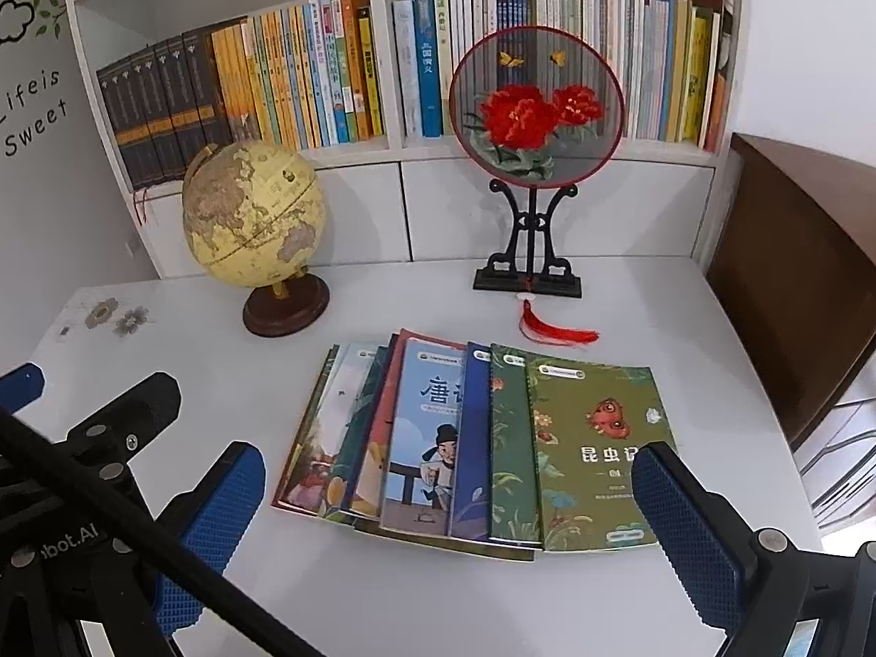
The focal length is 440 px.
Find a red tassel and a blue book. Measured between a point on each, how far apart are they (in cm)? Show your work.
Red tassel: pixel (548, 334), depth ≈ 55.6 cm
Blue book: pixel (425, 10), depth ≈ 46.9 cm
Difference in the image plane ≈ 45.1 cm
Depth difference = 55.6 - 46.9 = 8.7 cm
Total distance = sqrt(difference in the image plane^2 + depth difference^2) = sqrt(45.1^2 + 8.7^2) = 45.9 cm
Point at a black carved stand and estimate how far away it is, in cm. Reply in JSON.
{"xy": [501, 273], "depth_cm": 62.5}
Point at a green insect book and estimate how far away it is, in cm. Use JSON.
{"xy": [591, 414], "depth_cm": 44.4}
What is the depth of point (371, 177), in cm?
60.1
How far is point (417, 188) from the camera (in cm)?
61.3
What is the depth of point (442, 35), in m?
0.497
